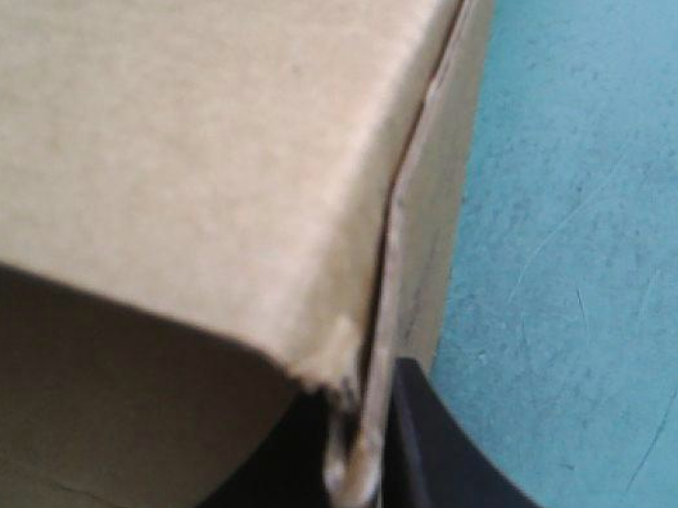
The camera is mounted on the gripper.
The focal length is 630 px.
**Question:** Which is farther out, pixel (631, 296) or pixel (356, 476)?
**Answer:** pixel (631, 296)

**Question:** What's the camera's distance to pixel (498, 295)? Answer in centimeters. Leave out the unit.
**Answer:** 26.7

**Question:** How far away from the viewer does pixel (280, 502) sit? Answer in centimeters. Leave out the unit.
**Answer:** 7.4

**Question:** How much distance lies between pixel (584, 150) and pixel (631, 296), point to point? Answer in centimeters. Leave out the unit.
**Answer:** 7.7

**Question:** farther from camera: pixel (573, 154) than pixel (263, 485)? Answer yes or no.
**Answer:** yes

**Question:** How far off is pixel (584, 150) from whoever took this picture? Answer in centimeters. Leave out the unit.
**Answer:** 29.7

